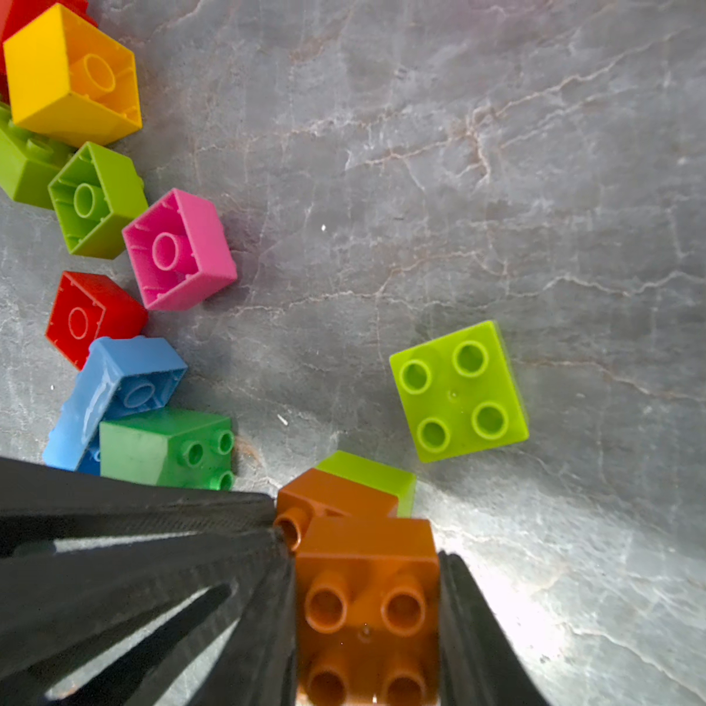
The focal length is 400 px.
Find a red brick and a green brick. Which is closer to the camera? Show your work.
Red brick: at (92, 319), depth ≈ 17.0 cm
Green brick: at (165, 448), depth ≈ 14.2 cm
Comparison: 14.2 < 17.0
Answer: green brick
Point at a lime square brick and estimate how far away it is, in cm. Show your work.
Pixel: (459, 392)
Opposite edges: (405, 413), (512, 378)
Size in the image = √((512 - 405)² + (413 - 378)²) = 113 px
True size ≈ 3.2 cm
Distance = focal length · true size / size in the image = 400 · 3.2 / 113 = 11.3 cm
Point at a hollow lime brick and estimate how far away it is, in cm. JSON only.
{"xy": [97, 198], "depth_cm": 16.4}
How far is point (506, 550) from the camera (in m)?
0.128
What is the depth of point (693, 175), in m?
0.103
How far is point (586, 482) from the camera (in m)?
0.118
